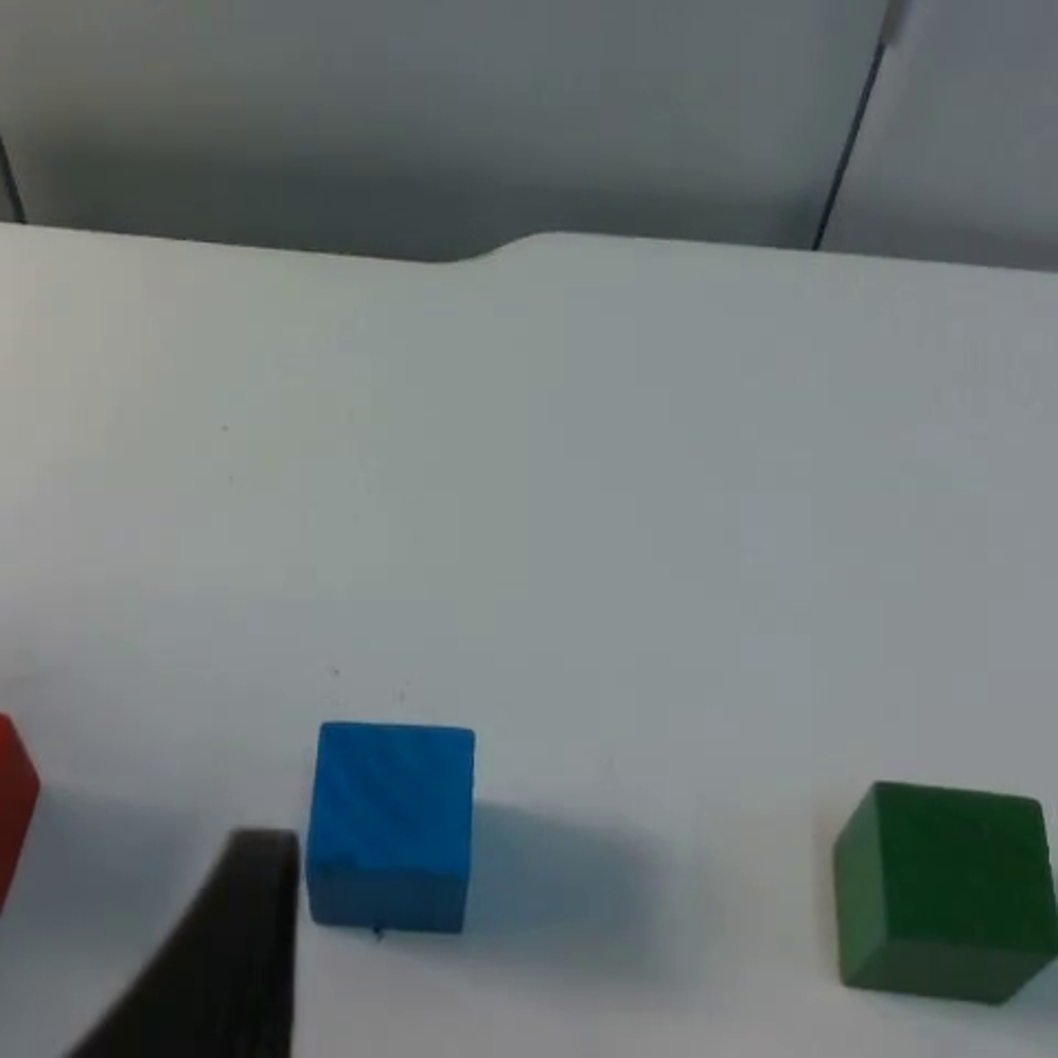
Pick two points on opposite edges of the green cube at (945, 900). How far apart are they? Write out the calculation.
Actual size ≈ 6.4 cm
Edge pixels: (935, 996), (957, 790)
Size in the image = √((957 - 935)² + (996 - 790)²) = 207 px
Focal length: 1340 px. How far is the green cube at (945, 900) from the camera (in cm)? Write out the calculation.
Depth = focal length × actual size / size in the image = 1340 × 6.4 / 207 = 41.4 cm
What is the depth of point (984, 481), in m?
0.549
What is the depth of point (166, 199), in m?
0.707
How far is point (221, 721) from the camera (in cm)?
49.0
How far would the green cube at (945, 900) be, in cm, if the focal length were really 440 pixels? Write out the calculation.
Depth = focal length × actual size / size in the image = 440 × 6.4 / 207 = 13.6 cm
